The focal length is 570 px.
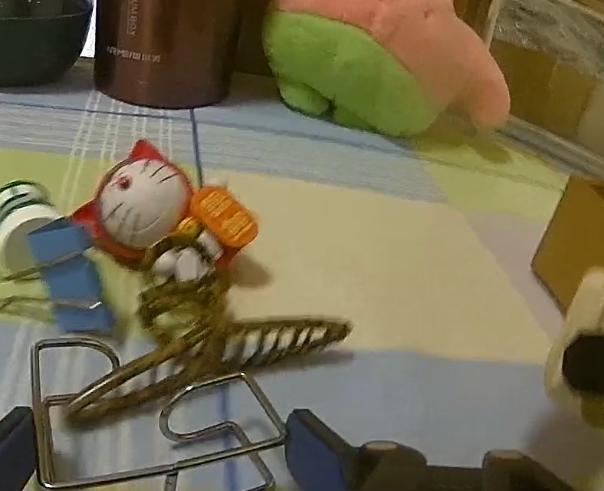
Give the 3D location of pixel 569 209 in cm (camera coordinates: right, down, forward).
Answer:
(15.3, -2.1, 29.9)

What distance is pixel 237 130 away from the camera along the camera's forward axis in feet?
1.290

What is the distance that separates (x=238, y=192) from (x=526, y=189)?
0.259m

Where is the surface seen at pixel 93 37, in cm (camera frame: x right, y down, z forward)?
(-17.2, -18.2, 44.9)

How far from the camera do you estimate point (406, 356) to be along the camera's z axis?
240 mm

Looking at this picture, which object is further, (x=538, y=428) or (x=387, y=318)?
(x=387, y=318)

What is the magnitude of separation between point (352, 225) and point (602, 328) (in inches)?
7.04

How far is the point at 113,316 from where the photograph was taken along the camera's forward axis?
198mm

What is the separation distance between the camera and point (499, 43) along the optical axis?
503 mm

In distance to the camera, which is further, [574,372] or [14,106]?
[14,106]

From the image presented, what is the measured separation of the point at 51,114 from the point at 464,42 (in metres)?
0.310

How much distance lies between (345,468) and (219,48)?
361 millimetres

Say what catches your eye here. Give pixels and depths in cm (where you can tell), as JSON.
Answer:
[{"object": "pink star plush", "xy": [378, 14], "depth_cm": 38.0}, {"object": "bent wire rack", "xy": [157, 451]}, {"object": "blue binder clip", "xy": [68, 283], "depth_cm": 19.1}, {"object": "small green-and-white bottle", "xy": [18, 218], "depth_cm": 20.3}, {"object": "red cat figurine", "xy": [157, 211], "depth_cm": 22.7}]

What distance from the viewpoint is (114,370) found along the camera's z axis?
174 mm

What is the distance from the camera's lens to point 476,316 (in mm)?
279

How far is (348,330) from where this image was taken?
0.750ft

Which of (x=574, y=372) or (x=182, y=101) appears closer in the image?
(x=574, y=372)

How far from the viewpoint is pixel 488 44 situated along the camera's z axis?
50.3 cm
